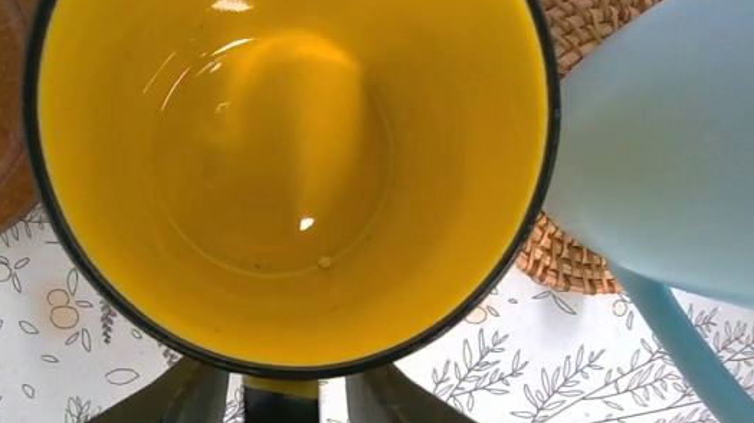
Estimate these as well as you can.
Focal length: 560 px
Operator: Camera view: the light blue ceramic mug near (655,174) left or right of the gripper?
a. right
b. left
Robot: a
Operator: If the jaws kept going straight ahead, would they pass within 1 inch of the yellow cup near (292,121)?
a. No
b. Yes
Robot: a
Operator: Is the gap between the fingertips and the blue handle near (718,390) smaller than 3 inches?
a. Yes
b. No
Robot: b
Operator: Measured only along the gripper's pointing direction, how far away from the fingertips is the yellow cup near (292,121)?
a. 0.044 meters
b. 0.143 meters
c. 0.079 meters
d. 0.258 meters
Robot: a
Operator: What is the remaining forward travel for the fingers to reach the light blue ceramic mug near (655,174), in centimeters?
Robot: 1.1 centimeters
